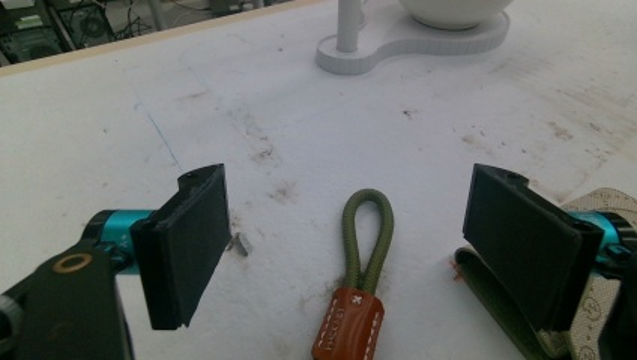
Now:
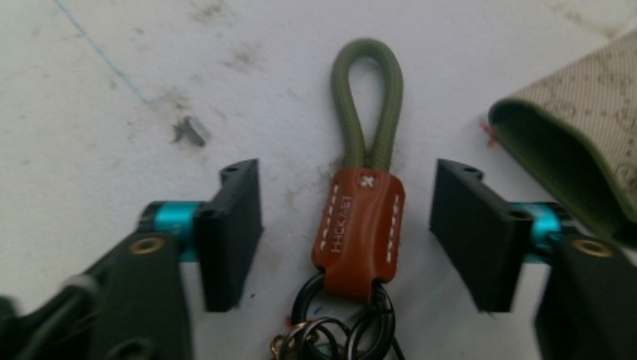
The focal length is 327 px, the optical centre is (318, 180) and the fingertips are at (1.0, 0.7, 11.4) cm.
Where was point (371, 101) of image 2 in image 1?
[370, 235]
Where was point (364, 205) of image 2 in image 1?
[352, 317]
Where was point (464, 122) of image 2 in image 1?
[438, 258]
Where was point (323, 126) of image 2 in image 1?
[333, 251]
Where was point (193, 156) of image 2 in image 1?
[238, 263]
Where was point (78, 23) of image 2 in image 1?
[175, 155]
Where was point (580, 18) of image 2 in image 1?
[537, 185]
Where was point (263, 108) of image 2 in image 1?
[292, 232]
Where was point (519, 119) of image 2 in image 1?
[477, 262]
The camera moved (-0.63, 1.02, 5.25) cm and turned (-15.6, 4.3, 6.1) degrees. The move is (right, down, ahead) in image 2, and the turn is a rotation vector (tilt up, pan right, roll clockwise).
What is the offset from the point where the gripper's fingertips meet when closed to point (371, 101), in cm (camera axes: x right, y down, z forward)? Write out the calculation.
Same point in image 1: (370, 235)
Lens distortion: small
With the camera's turn undone = (370, 235) rotated by (15.6, -4.3, -6.1) degrees = (345, 141)
Disparity in y = 141 - 101 = 40 px
Pixels from centre = 141 - 180 = -39 px
Depth = (focal length · move down - pixels from centre · move ahead) / disparity = (327 · 1.02 - (-39) · 5.25) / 40 = (333.54 - (-204.75)) / 40 = 538.29 / 40 = 13.5 cm
Right of the camera = (x - centre x) · depth / focal length = (371 - 318) · 13.5 / 327 = 2.2 cm
Down from the camera = (y - centre y) · depth / focal length = (101 - 180) · 13.5 / 327 = -3.3 cm
From the fingertips = (right, down, depth) - fingertips = (2.2, -3.3, 13.5) - (1.0, 0.7, 11.4) = (1.2, -4.0, 2.1) cm
Between the fingers? no
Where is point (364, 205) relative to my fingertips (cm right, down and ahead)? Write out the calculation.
Same point in image 1: (352, 317)
Lens distortion: small
With the camera's turn undone = (352, 317) rotated by (15.6, -4.3, -6.1) degrees = (334, 218)
Disparity in x = 334 - 364 = -30 px
Pixels from centre = 334 - 318 = 16 px
Depth = (focal length · move right - pixels from centre · move ahead) / disparity = (327 · (-0.63) - 16 · 5.25) / (-30) = (-206.01 - 84) / (-30) = -290.01 / (-30) = 9.7 cm
Right of the camera = (x - centre x) · depth / focal length = (364 - 318) · 9.7 / 327 = 1.4 cm
Down from the camera = (y - centre y) · depth / focal length = (205 - 180) · 9.7 / 327 = 0.7 cm
From the fingertips = (right, down, depth) - fingertips = (1.4, 0.7, 9.7) - (1.0, 0.7, 11.4) = (0.4, 0.0, -1.7) cm
Between the fingers? yes
